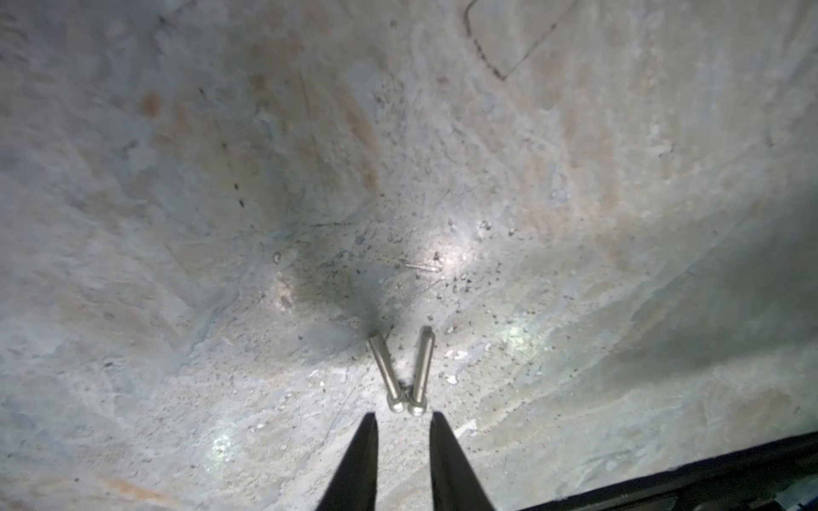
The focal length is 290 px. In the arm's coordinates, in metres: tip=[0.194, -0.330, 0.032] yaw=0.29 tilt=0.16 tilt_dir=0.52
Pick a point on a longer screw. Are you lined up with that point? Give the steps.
Longer screw: pixel (396, 396)
Going straight down, the gripper lands at: (395, 361)
Error right in the image ≈ -0.001 m
Error up in the image ≈ -0.017 m
Image right, in the arm's axes = (cos(yaw), sin(yaw)) = (cos(0.29), sin(0.29)) = (0.958, 0.286)
Image up, in the arm's axes = (-sin(yaw), cos(yaw)) = (-0.286, 0.958)
Move = error right * image right + error up * image up = -0.001 * (0.958, 0.286) + (-0.017) * (-0.286, 0.958) = (0.004, -0.017) m
New position = tip + move = (0.194, -0.330) + (0.004, -0.017) = (0.198, -0.347) m
Length of the move = sqrt(0.004^2 + (-0.017)^2) = 0.017 m
Lined up (within 0.02 m)? 0.017 < 0.02, so yes
